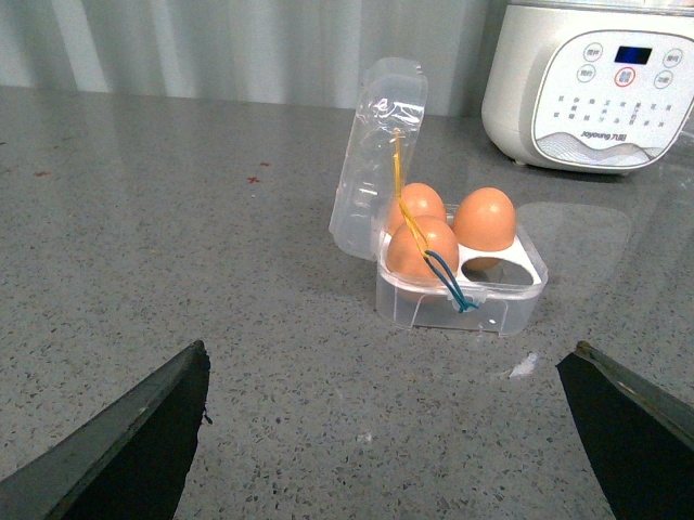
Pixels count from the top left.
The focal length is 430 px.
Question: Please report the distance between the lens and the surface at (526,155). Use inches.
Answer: about 19.3 inches

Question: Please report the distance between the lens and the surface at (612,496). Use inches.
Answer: about 3.4 inches

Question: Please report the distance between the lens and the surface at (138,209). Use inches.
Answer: about 14.6 inches

